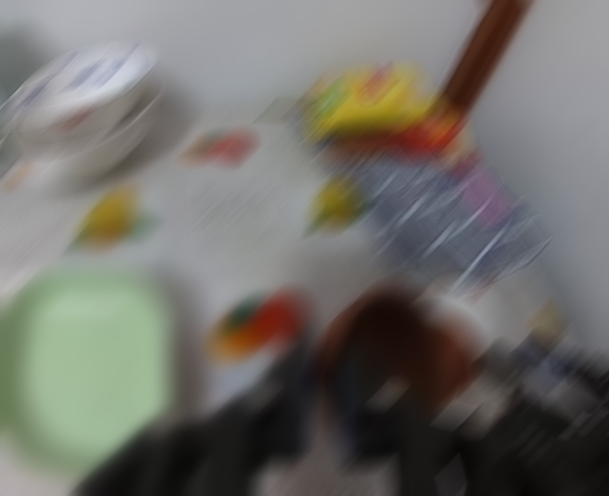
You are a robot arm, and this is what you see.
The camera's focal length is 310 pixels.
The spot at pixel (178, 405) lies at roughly 188 mm from the camera.
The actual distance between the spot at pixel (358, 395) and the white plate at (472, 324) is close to 226 mm.
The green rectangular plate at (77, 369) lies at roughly 166 mm from the camera.
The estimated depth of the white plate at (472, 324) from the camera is 251 mm.
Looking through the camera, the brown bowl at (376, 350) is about 136 mm away.
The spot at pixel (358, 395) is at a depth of 76 mm.
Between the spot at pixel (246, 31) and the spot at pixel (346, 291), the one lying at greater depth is the spot at pixel (246, 31).
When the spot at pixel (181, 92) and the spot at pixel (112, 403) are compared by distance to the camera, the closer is the spot at pixel (112, 403).
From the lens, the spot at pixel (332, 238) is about 323 mm away.
